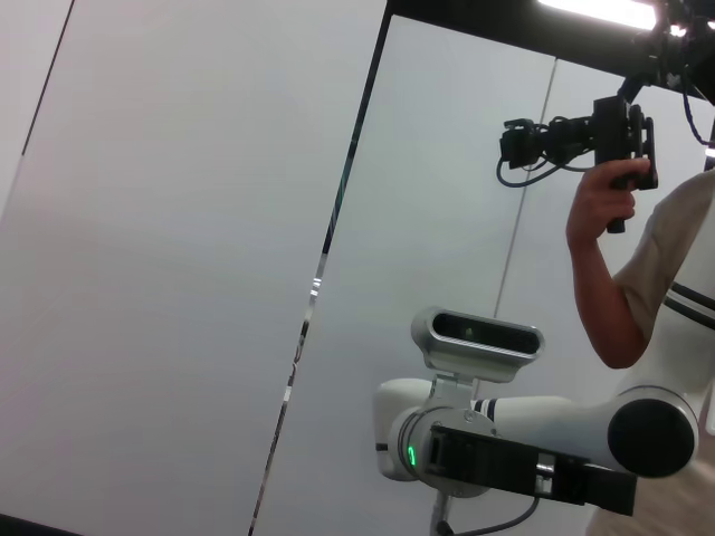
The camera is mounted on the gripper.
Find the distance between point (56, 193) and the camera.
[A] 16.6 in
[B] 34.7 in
B
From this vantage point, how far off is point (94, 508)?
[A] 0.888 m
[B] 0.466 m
A
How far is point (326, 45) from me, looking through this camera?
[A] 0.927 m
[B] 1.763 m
A
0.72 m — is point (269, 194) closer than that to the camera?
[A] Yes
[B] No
B
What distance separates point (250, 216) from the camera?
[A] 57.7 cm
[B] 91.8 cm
B
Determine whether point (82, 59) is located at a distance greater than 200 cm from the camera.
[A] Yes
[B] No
B
